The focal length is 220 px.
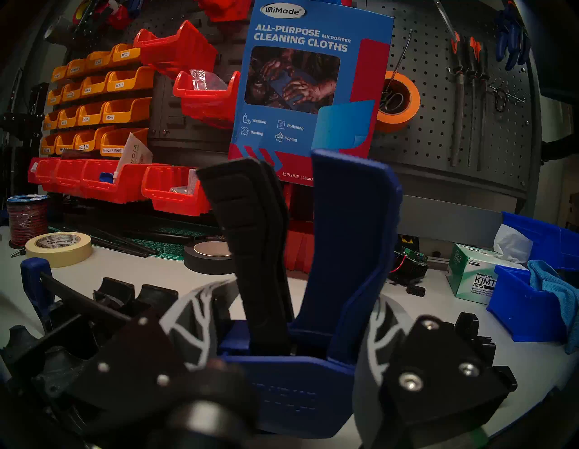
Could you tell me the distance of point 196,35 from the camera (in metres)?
0.355

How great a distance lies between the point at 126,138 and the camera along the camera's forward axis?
49.9 cm

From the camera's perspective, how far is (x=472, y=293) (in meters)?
0.328

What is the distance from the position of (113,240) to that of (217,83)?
35.7 centimetres

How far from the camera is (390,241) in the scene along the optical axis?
0.230 feet

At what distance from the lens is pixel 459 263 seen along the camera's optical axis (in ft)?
1.204

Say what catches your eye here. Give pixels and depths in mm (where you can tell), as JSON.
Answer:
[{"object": "masking tape roll", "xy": [60, 248]}, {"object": "blue-and-black trigger handle", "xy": [351, 226], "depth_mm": 72}]

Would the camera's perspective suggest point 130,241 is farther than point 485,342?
Yes

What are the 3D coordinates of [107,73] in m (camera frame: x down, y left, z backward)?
(-0.387, 0.462, -0.458)

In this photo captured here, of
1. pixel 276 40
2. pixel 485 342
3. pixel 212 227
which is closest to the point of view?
pixel 485 342

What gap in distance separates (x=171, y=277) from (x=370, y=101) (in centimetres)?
35.9

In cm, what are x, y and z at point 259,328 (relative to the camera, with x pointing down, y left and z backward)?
(4.9, 1.2, -10.0)

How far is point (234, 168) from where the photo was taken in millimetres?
77

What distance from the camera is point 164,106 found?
494mm

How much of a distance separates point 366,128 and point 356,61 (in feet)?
0.272

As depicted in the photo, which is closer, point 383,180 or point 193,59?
point 383,180

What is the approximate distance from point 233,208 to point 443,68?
0.584 m

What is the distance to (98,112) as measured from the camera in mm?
475
